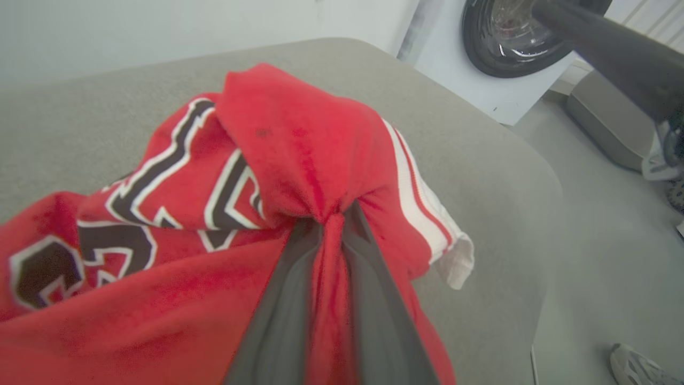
Question: camera to the surface at (137, 102) distance pls
In centimetres, please. Tell me briefly.
Answer: Looks like 26.3 cm.

Question: How long would a straight line from the surface at (493, 312) to the surface at (442, 38) be, in centimetres? Answer in a sentence.
Answer: The distance is about 96.5 cm.

Question: Less than 60 cm from the camera: is that where the surface at (438, 143) is?
Answer: yes

Question: What's the depth of the surface at (487, 35) in this frame, in centimetres? Tell me briefly.
Answer: Maybe 81.8 cm.

Question: distance between the surface at (487, 35) and the surface at (137, 102), in centimetres? Tell me briefly.
Answer: About 96.2 cm, straight-line.

Question: So how far away from us is the surface at (447, 75) in this picture, in centimetres? Answer in a sentence.
Answer: It's roughly 102.0 cm from the lens.

Question: How far is the surface at (493, 312) from where the picture was taken, in centimetres? Tell me briefly.
Answer: About 21.3 cm from the camera.

